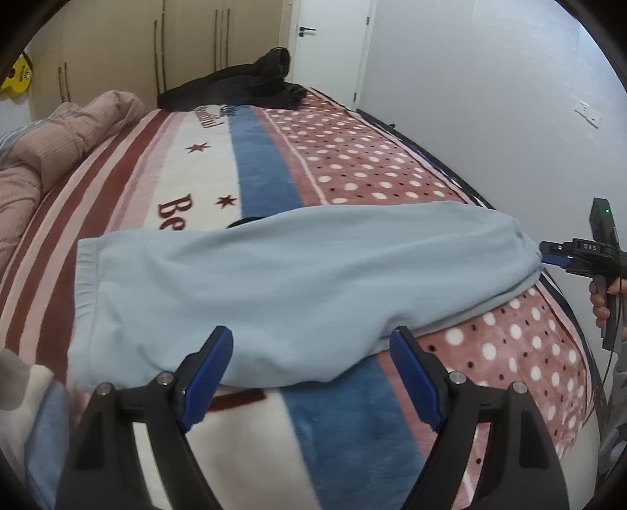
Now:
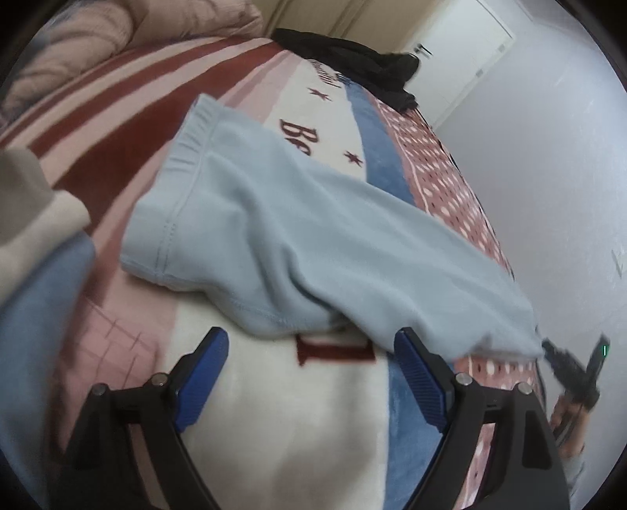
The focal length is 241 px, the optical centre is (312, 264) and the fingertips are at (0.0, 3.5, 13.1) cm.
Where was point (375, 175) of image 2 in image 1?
[251, 204]
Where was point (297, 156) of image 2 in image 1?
[160, 246]
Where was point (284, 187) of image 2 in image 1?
[148, 285]
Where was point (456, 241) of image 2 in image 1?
[356, 218]
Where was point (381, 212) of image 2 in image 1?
[246, 247]
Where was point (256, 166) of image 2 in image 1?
[130, 275]
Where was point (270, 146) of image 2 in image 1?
[140, 248]
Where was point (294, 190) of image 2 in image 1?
[155, 283]
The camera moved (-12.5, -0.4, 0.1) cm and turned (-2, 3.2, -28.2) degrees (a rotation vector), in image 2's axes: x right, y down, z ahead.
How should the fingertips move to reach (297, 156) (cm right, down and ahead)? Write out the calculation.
Same point in image 1: (160, 246)
Lens distortion: too large to triangulate
Depth by eye ≈ 19.2 cm
Right of the camera ≈ -1.2 cm
Down from the camera ≈ -9.3 cm
Offset = (right, down, depth) − fingertips = (-1.2, -9.3, 19.2) − (0.0, 3.5, 13.1) = (-1.2, -12.8, 6.1) cm
Between the fingers? no
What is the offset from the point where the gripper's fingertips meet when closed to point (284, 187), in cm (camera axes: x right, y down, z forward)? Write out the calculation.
Same point in image 1: (148, 285)
Lens distortion: too large to triangulate
Depth by eye ≈ 17.0 cm
Right of the camera ≈ -2.0 cm
Down from the camera ≈ -5.7 cm
Offset = (right, down, depth) − fingertips = (-2.0, -5.7, 17.0) − (0.0, 3.5, 13.1) = (-2.0, -9.2, 3.9) cm
Between the fingers? no
